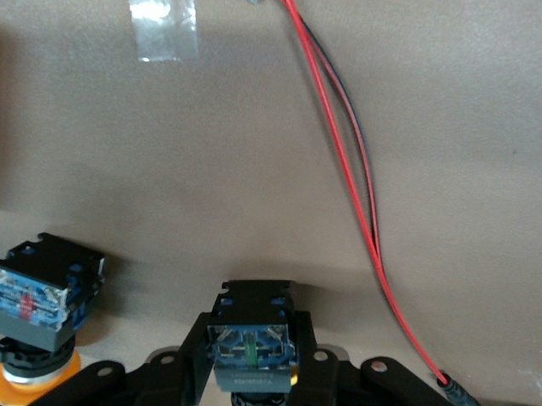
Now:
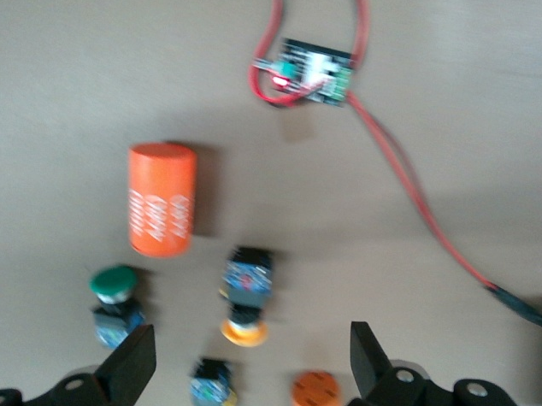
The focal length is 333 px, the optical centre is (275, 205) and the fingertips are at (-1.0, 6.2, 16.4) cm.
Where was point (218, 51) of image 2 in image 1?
out of view
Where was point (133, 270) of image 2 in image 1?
out of view
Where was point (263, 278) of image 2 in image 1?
[57, 303]
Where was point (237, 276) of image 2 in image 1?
[10, 293]
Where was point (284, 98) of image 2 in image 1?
out of view
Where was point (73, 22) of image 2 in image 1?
out of view
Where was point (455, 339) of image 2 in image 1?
out of view
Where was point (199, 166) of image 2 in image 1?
out of view
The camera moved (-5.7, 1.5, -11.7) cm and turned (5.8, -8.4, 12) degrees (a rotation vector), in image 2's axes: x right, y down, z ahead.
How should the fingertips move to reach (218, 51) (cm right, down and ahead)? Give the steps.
Match in image 1: out of view, so can't triangulate
Depth ~ 23.9 cm
Right of the camera = (x - centre x) * depth / focal length = (218 - 275) * 23.9 / 333 = -4.1 cm
Down from the camera = (y - centre y) * depth / focal length = (51 - 205) * 23.9 / 333 = -11.1 cm
Offset = (right, down, depth) - fingertips = (-4.1, -11.1, 23.9) - (-1.0, 6.2, 16.4) = (-3.1, -17.3, 7.5) cm
Between the fingers? no
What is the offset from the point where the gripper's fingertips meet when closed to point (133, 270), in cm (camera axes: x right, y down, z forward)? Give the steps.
Match in image 1: out of view, so can't triangulate
Depth ~ 32.1 cm
Right of the camera = (x - centre x) * depth / focal length = (133 - 275) * 32.1 / 333 = -13.7 cm
Down from the camera = (y - centre y) * depth / focal length = (270 - 205) * 32.1 / 333 = 6.3 cm
Offset = (right, down, depth) - fingertips = (-13.7, 6.3, 32.1) - (-1.0, 6.2, 16.4) = (-12.7, 0.1, 15.7) cm
Between the fingers? no
